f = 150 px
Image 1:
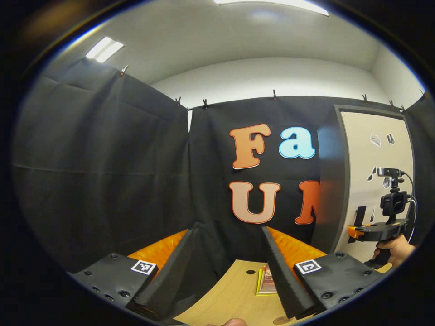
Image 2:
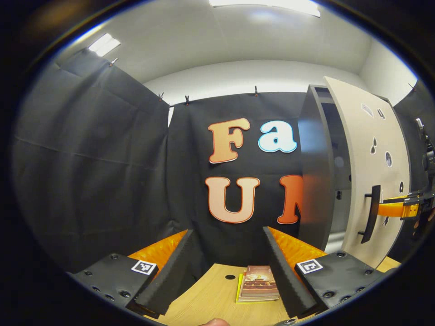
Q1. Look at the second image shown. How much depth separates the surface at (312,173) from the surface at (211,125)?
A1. Around 51.1 centimeters.

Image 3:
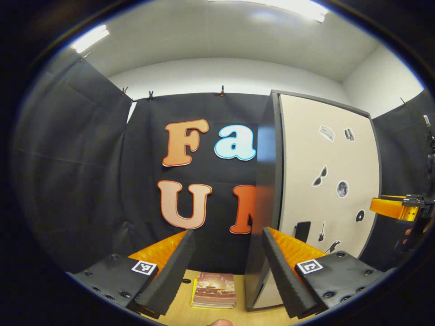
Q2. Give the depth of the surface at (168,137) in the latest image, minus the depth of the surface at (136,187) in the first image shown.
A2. 23.3 centimeters.

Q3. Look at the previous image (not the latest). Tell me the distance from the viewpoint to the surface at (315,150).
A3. Around 40.3 centimeters.

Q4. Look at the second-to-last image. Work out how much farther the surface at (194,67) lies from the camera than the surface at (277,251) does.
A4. Around 173.9 centimeters.

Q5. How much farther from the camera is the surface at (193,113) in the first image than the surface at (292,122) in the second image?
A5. 34.9 centimeters.

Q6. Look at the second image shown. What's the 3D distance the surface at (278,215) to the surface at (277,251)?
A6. Around 68.2 centimeters.

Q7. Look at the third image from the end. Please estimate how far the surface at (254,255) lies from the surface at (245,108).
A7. Around 122.8 centimeters.

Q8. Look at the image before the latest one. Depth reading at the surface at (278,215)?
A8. Around 67.0 centimeters.

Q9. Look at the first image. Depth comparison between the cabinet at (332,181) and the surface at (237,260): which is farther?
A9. The surface at (237,260).

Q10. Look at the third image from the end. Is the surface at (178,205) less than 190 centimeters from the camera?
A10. Yes.

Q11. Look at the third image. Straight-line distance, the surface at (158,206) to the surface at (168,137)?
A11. Around 47.6 centimeters.

